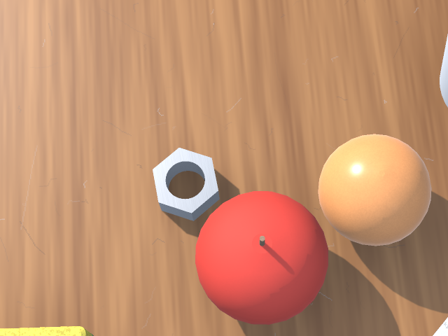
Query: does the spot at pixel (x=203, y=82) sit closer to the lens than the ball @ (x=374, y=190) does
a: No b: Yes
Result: a
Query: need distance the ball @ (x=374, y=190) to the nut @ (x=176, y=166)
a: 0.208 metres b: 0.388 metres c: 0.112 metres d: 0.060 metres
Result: c
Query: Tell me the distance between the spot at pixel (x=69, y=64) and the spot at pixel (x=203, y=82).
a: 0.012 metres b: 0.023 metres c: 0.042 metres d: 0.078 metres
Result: d
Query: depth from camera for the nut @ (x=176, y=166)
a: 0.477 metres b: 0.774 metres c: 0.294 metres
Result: a
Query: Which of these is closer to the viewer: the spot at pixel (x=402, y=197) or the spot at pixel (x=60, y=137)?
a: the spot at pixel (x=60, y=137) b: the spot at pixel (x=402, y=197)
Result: b
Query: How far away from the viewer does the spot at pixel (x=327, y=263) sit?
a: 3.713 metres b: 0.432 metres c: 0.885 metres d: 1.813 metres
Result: b
